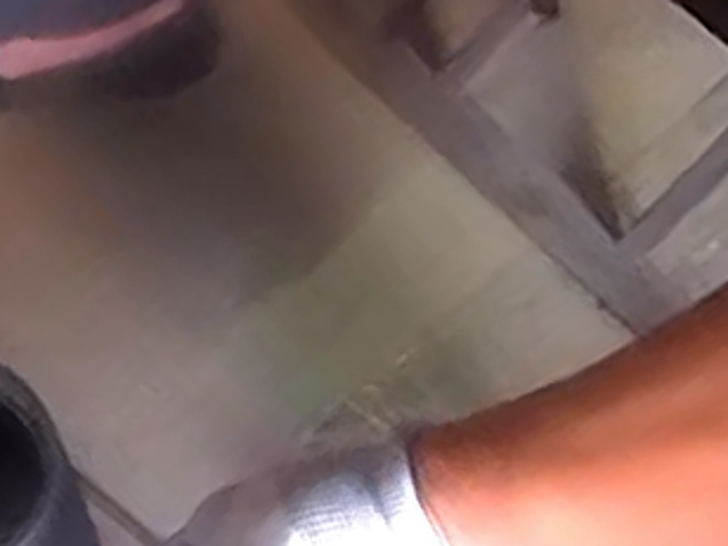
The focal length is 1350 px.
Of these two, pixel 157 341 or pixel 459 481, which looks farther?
pixel 157 341

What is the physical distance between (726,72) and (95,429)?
414 mm

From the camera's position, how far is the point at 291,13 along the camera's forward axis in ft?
2.620

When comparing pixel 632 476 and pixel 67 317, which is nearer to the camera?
pixel 632 476

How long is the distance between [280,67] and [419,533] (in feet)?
1.439

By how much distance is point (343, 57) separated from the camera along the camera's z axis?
2.599 ft

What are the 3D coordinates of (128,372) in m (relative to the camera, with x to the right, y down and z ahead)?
(-0.125, 0.053, 0.710)

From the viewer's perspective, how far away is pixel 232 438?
69.2 centimetres

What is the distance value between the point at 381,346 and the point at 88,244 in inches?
6.81

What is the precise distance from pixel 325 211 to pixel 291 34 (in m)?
0.113

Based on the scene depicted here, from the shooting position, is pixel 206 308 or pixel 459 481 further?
pixel 206 308

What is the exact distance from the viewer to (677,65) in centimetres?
80.4

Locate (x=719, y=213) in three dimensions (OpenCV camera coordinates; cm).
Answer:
(19.7, -3.2, 76.5)

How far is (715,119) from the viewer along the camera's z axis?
790 mm

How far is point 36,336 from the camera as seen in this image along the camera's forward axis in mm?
716

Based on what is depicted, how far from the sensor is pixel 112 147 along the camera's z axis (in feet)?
2.498

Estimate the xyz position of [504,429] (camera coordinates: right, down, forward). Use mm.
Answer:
(41, 46, 393)

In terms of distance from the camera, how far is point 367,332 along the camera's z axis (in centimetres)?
72.5

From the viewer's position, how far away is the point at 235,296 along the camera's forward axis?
0.736 m

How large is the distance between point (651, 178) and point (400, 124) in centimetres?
14.5

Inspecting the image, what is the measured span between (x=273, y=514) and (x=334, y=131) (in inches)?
15.68
